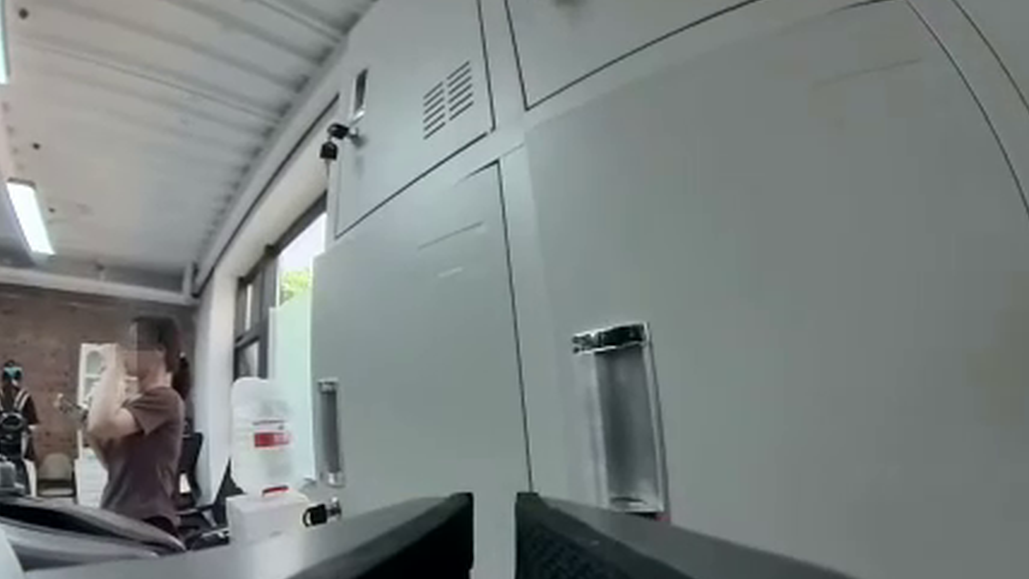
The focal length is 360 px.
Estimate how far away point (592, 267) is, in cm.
20.6
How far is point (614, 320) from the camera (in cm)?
19.4
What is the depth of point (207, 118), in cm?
169.1
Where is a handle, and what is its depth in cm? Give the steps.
Position in the image: (621, 414)
Edges: (588, 426), (660, 417)
Apparent span = √((660 − 588)² + (426 − 417)²) = 73 px
Actual span ≈ 3.9 cm
Distance = focal length × actual span ÷ apparent span = 360 × 3.9 ÷ 73 = 19.2 cm
